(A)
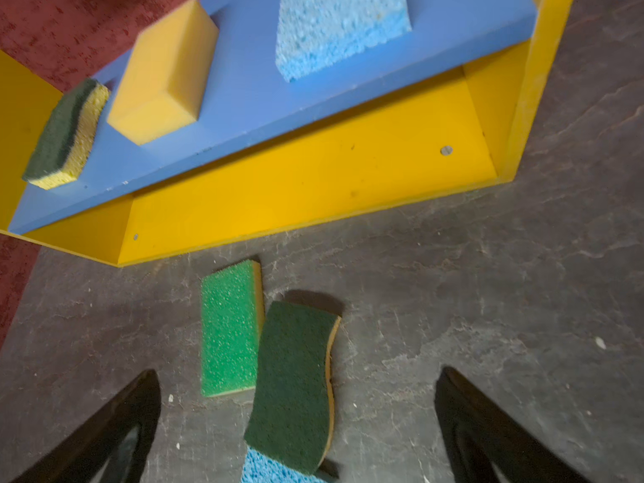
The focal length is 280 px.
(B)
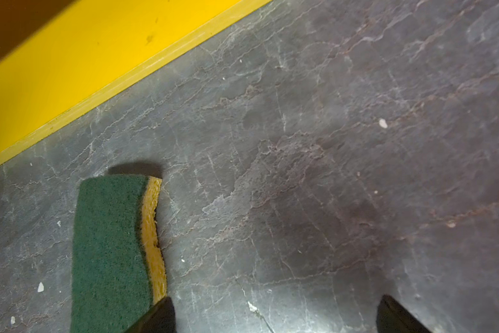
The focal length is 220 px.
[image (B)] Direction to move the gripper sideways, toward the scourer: left.
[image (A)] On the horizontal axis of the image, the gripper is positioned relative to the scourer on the right.
